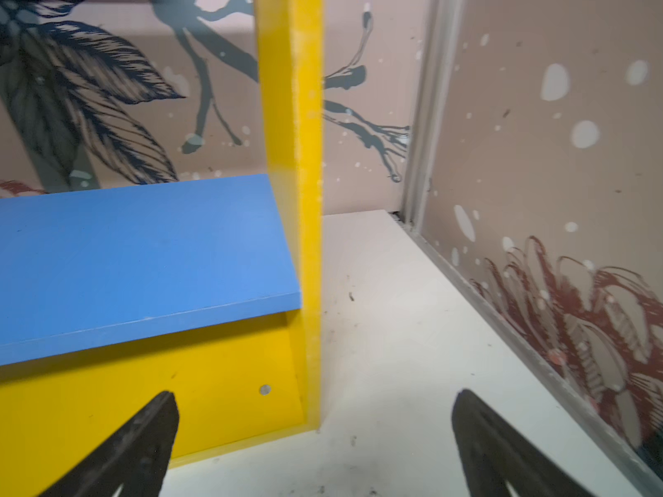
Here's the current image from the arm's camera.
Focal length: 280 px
> What distance separates point [37, 348] from point [604, 394]?
A) 45.3 centimetres
B) 279.0 centimetres
C) 83.1 centimetres
D) 152.2 centimetres
A
> Now determine: point [55, 316] or point [359, 288], which is farther from the camera?
A) point [55, 316]
B) point [359, 288]
B
> How far does the camera sit from point [37, 348]?
A) 7.6 centimetres
B) 12.8 centimetres
C) 4.5 centimetres
D) 2.6 centimetres
B
> What's the camera depth reading for point [424, 326]?
A) 151.1 centimetres
B) 33.5 centimetres
C) 71.1 centimetres
B
> Point [604, 394] vs point [17, 189], which is nearer the lens?
A) point [17, 189]
B) point [604, 394]
B
> Point [187, 269] is how far from point [55, 316]?
A) 6.7 centimetres
B) 15.7 centimetres
C) 10.2 centimetres
A
> From where this photo was taken, how far away is point [187, 269]?
A) 11.9 centimetres
B) 8.2 centimetres
C) 17.3 centimetres
D) 25.2 centimetres
C
